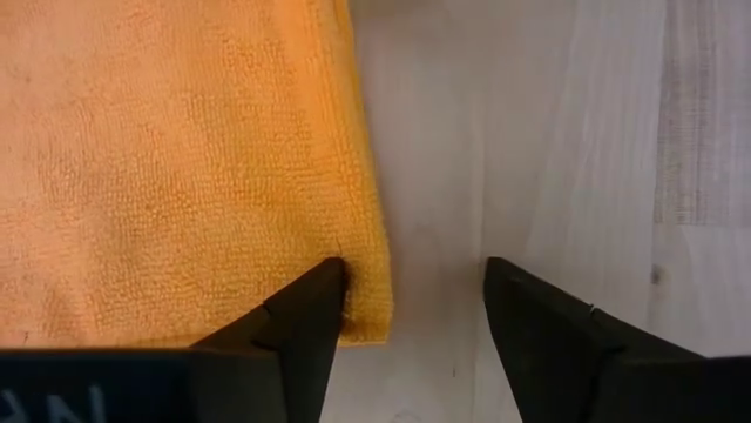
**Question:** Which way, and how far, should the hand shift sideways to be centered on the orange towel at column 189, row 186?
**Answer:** Approximately 64 mm left.

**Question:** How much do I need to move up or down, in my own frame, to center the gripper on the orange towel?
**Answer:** Offset is 26 mm up.

